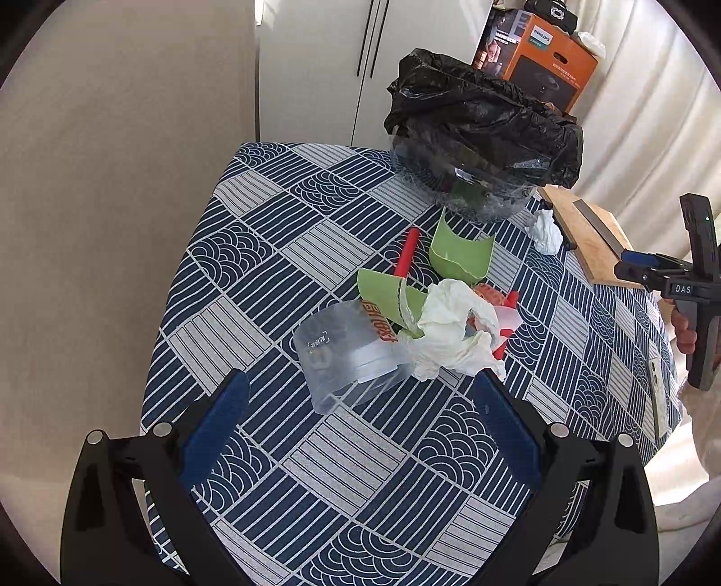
**Splitting the image with a vertical line between the white tissue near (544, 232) and the translucent plastic wrapper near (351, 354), is the white tissue in the left or right part?
A) left B) right**
B)

**To slide the white tissue until it touches the translucent plastic wrapper, which way, left or right, must the white tissue be pushed as seen in the image?
A) left B) right**
A)

**Consider two claims. First: the translucent plastic wrapper is farther from the lens than the white tissue. Second: the white tissue is farther from the lens than the translucent plastic wrapper. Which one is correct, the second claim or the first claim?
A) the first claim B) the second claim**
B)

**Subtracting the camera distance of the translucent plastic wrapper from that of the white tissue, is the result negative or positive?
A) positive B) negative**
A)

